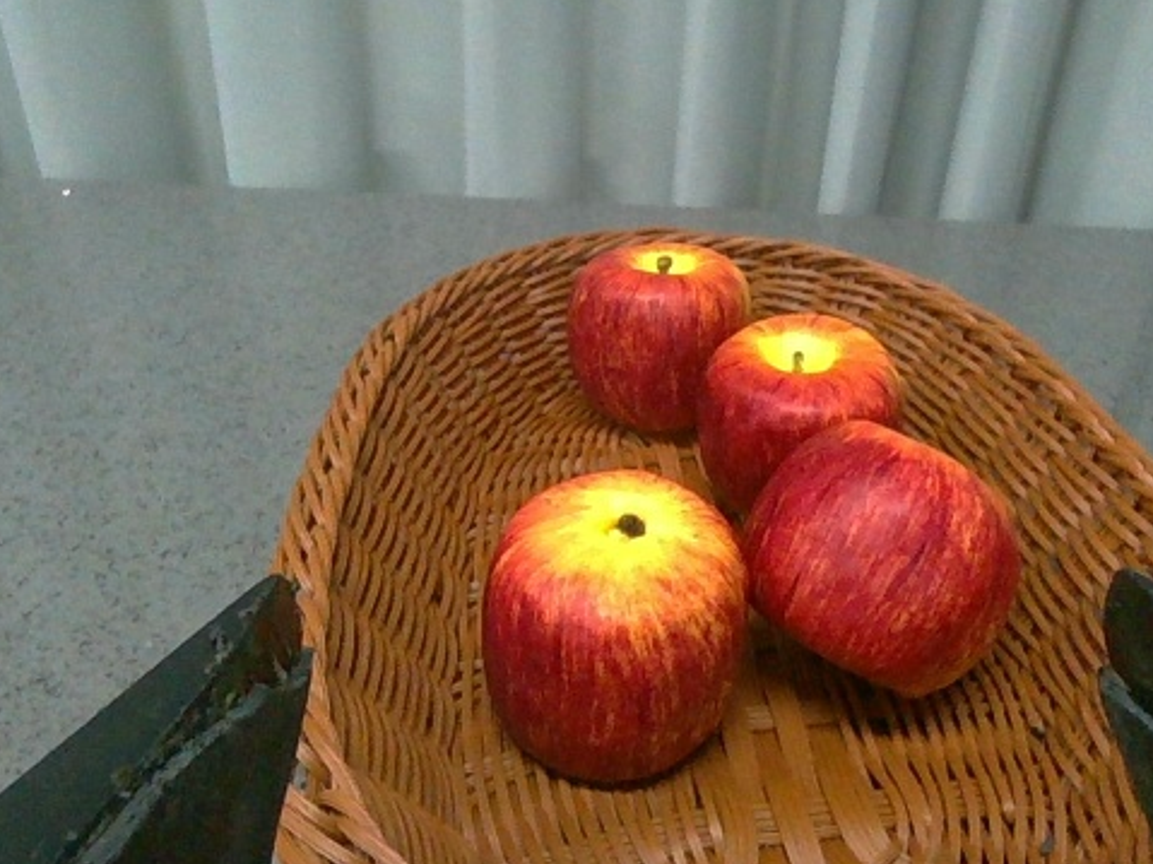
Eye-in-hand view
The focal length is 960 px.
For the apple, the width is 0.064 metres.
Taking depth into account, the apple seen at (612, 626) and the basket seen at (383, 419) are 0.117 metres apart.
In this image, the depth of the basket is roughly 0.299 metres.
